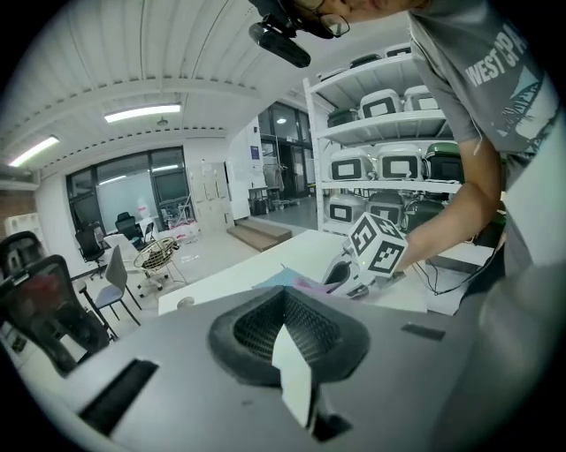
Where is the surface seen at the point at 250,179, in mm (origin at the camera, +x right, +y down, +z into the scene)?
(-1028, -1392, 4028)

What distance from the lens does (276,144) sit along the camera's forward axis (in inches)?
189.72

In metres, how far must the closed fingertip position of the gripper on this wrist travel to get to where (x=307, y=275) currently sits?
0.321

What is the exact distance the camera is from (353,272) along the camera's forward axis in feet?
0.730

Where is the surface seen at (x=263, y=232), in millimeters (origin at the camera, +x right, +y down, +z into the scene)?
(-382, 173, 2594)

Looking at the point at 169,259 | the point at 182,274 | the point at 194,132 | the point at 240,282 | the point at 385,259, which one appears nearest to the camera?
the point at 385,259

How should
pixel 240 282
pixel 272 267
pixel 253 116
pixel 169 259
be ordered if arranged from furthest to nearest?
pixel 253 116 → pixel 169 259 → pixel 272 267 → pixel 240 282

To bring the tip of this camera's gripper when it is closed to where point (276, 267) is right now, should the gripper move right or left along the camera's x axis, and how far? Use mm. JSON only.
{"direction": "left", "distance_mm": 33}

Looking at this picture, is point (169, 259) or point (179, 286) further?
point (179, 286)

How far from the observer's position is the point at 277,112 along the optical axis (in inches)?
184.04

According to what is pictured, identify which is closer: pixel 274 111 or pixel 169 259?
pixel 169 259

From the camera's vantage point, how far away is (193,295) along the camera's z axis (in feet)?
1.126

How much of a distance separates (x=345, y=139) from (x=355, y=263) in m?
1.243

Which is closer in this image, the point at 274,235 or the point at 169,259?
the point at 169,259

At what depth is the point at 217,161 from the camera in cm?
321.6

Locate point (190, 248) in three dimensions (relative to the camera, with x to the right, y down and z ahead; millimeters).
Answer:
(-2031, 543, 2568)

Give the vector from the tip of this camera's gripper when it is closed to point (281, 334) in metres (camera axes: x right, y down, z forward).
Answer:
(-0.012, 0.177, 0.123)

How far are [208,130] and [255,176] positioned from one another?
192.2cm

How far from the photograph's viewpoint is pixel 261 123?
4.347 m

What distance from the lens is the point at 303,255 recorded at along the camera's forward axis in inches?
20.59

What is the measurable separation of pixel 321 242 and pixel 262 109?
2.885 m

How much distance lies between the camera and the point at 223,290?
367 mm

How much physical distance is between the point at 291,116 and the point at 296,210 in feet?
15.656

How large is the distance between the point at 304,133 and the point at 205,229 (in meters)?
6.026

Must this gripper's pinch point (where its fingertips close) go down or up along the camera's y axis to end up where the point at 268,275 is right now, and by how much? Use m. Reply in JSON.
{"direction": "down", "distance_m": 0.120}

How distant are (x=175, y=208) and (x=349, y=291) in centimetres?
415.6

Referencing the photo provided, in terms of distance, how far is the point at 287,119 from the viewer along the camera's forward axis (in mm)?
5060
